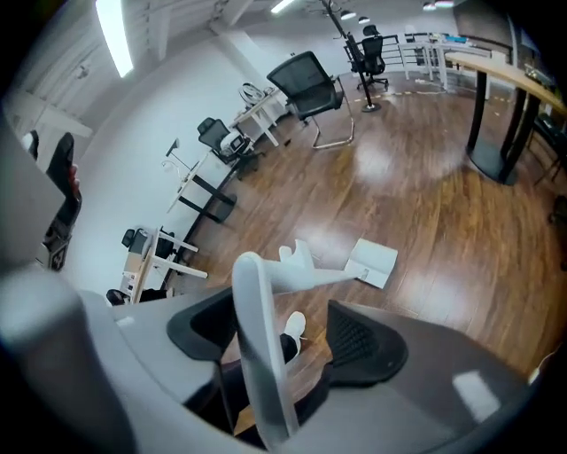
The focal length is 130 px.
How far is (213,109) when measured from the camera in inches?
72.00

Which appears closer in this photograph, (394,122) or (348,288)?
(348,288)

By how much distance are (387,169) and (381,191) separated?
229 mm

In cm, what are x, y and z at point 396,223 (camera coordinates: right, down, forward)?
(67.3, 0.1, 67.7)

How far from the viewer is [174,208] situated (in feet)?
6.735

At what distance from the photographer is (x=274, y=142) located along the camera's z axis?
204.8cm

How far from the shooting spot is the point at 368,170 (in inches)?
37.43

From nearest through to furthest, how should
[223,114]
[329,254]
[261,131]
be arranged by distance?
[329,254] → [223,114] → [261,131]

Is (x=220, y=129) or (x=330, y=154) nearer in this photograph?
(x=330, y=154)

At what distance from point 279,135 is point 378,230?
247.2cm

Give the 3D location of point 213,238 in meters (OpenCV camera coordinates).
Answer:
(-1.073, 0.236, 1.807)

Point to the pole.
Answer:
[258,355]

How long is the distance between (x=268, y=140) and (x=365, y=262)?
2740 millimetres

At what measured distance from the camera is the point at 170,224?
2.079 m

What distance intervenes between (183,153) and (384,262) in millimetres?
2973

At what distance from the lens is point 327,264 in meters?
0.815

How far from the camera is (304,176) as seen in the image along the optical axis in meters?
1.338

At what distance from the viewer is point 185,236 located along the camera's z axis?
7.675 ft
